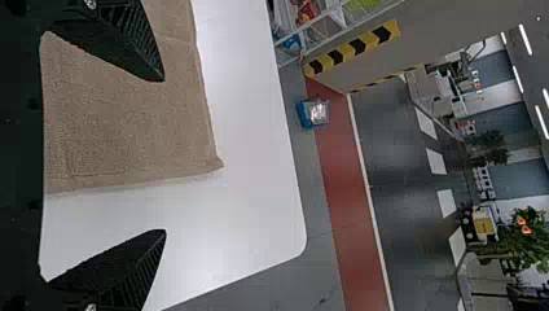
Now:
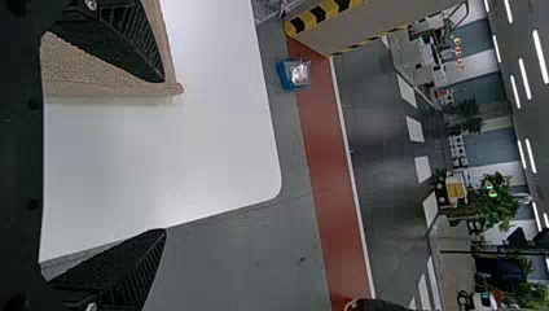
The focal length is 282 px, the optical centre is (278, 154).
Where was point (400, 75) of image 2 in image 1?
[418, 108]
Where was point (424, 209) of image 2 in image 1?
[450, 246]
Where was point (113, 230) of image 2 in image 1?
[163, 301]
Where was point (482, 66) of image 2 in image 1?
[503, 97]
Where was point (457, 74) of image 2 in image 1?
[478, 105]
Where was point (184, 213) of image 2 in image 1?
[221, 279]
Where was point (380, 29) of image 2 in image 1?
[396, 67]
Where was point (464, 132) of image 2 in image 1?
[489, 164]
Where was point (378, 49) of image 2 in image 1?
[395, 85]
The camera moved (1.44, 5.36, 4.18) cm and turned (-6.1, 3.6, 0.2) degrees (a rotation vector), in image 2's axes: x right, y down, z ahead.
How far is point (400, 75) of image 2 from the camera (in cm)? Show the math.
Match in image 1: (418, 108)
Lens distortion: small
Corrected for the turn = (418, 108) rotated by (6.1, -3.6, -0.2) degrees = (399, 78)
Parallax in y = 78 - 75 = 3 px, too small to triangulate
Depth ≈ 645.9 cm
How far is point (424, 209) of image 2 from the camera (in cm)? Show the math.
Match in image 1: (450, 246)
Lens distortion: small
Corrected for the turn = (450, 246) rotated by (6.1, -3.6, -0.2) degrees = (423, 211)
Parallax in y = 211 - 209 = 2 px, too small to triangulate
Depth ≈ 581.1 cm
